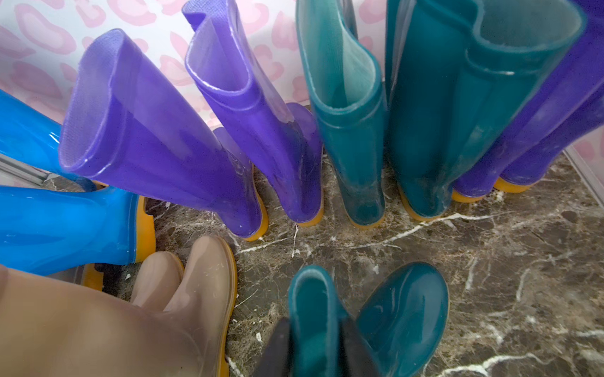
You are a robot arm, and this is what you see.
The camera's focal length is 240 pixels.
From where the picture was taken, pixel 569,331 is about 24.6 cm away.
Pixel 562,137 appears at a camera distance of 22.2 cm.
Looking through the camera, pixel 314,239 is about 38.0 cm away.
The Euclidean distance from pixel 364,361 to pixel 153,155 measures 20.8 cm.
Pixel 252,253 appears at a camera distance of 40.1 cm.
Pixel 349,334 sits 7.9 cm from the camera.
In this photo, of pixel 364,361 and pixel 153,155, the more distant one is pixel 153,155.
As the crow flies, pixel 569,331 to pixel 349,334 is 34.5 cm.
